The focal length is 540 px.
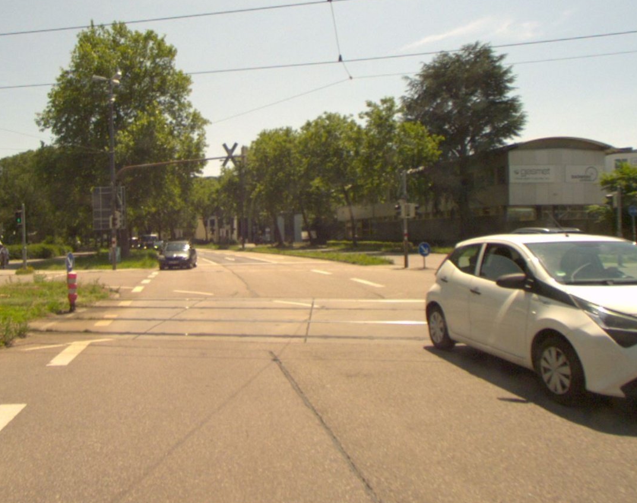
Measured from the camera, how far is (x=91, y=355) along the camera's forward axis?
712cm

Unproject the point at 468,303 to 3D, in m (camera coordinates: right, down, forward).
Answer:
(1.58, 0.58, 6.51)

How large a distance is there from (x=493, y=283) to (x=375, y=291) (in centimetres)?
846

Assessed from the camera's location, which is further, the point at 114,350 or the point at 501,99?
the point at 501,99

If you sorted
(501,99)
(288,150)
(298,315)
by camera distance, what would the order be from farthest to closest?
(288,150) > (501,99) > (298,315)

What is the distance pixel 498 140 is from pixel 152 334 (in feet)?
148

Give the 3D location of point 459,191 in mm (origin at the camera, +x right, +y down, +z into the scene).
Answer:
(11408, -5144, 49573)

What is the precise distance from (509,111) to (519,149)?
3.47 meters

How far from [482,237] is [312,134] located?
63.3 ft

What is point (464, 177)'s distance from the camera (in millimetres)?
52871

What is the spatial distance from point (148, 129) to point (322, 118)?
2555 cm

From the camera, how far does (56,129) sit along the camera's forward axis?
37955mm

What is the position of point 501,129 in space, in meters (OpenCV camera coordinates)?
(14.49, -10.21, 48.73)

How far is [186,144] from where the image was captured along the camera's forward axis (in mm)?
37731

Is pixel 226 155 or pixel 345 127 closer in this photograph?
pixel 226 155

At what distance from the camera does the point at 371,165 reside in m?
45.0

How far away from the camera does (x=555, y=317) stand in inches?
230

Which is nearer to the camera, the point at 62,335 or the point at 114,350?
the point at 114,350

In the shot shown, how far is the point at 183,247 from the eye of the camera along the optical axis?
92.2 ft

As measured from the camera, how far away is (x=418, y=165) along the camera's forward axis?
49958 millimetres

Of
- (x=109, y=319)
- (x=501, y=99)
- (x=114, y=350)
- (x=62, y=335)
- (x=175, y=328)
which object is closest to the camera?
(x=114, y=350)

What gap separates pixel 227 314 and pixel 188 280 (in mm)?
8651

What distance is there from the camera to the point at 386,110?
45.9 m
